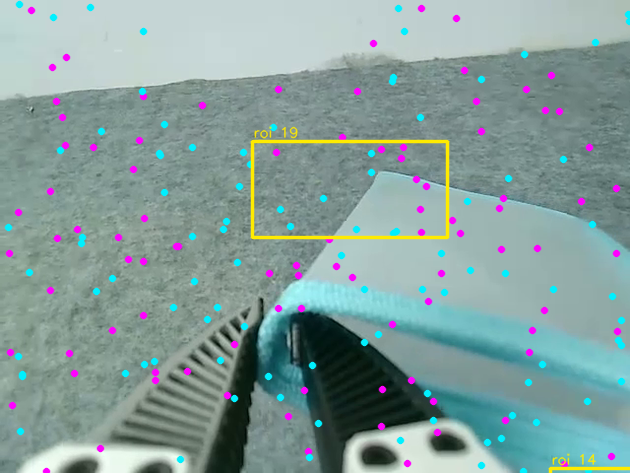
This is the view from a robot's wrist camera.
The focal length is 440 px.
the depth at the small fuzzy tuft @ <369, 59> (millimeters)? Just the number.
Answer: 411
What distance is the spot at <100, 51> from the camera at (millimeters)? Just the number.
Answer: 408
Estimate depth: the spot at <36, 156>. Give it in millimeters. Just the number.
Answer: 346
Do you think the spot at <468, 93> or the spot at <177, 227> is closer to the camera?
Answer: spot at <177, 227>
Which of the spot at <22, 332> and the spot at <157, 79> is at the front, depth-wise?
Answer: spot at <22, 332>
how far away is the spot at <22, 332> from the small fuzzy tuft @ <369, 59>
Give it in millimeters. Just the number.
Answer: 347
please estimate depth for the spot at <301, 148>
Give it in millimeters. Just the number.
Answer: 336
